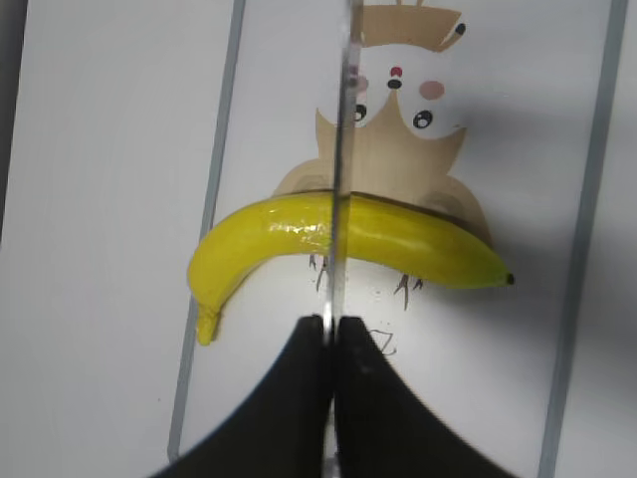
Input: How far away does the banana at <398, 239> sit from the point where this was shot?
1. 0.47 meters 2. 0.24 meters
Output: 2.
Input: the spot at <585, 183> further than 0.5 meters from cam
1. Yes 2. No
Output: 2.
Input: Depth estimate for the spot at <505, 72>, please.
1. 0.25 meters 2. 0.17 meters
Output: 1.
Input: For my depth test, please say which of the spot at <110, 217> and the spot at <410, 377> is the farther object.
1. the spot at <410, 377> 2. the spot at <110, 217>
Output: 2.
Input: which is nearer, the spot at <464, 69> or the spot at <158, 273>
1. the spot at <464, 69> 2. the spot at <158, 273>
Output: 1.
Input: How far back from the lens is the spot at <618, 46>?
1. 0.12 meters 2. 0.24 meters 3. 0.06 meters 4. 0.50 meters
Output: 2.
